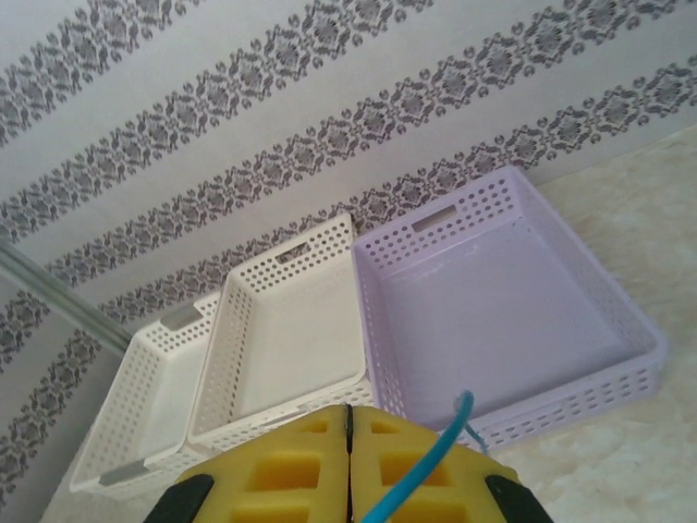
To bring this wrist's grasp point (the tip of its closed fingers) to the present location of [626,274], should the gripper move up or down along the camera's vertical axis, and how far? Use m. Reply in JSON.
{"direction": "up", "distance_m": 0.026}

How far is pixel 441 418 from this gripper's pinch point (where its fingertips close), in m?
0.410

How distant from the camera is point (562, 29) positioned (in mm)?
510

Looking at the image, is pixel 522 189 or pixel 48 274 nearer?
pixel 522 189

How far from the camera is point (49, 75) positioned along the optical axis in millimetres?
597

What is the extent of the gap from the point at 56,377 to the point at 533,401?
35.40 inches

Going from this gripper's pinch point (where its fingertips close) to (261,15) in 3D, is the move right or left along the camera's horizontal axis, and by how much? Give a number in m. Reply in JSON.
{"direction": "left", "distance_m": 0.108}

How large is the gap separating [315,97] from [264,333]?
0.390 meters

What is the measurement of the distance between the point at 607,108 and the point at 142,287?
0.872m

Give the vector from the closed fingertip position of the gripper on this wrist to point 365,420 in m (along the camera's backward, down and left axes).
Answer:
(0.011, -0.006, -0.003)

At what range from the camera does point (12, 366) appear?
2.592 ft

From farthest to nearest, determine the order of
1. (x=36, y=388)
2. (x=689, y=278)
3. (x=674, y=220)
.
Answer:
(x=36, y=388), (x=674, y=220), (x=689, y=278)

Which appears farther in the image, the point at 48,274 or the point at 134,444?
the point at 48,274

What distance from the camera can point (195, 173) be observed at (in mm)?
689

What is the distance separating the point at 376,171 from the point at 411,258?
14.4cm

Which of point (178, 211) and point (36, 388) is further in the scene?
point (36, 388)

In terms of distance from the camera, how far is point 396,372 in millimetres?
526

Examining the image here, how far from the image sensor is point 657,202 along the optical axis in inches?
20.61

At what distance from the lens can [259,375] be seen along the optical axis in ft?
2.186

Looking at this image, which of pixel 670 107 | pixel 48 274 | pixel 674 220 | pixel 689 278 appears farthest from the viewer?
pixel 48 274

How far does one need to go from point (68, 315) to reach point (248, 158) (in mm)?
575

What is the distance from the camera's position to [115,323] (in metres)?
0.968

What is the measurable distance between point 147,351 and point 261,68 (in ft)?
1.811

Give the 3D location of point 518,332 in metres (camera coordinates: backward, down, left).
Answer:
(-0.494, 0.077, -0.197)

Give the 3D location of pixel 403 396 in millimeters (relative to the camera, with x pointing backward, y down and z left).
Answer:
(-502, 152, -64)

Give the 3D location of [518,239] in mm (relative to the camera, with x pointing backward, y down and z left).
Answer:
(-592, -37, -236)

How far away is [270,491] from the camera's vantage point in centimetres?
6.0
